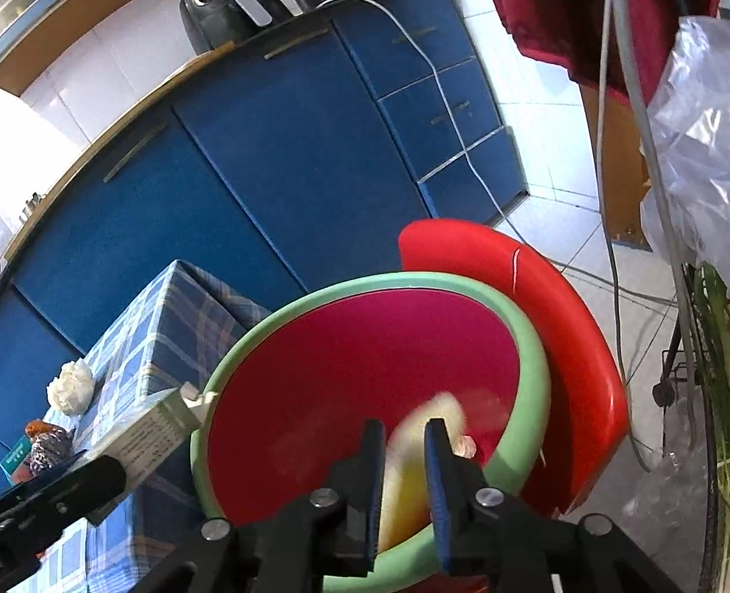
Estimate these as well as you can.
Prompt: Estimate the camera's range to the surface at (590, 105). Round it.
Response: About 61 cm

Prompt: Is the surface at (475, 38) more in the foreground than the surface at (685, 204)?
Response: No

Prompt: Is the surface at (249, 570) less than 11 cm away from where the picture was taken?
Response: Yes

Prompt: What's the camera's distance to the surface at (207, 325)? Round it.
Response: About 39 cm

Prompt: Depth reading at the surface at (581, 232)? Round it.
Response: About 87 cm

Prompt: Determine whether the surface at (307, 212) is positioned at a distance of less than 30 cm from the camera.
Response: No

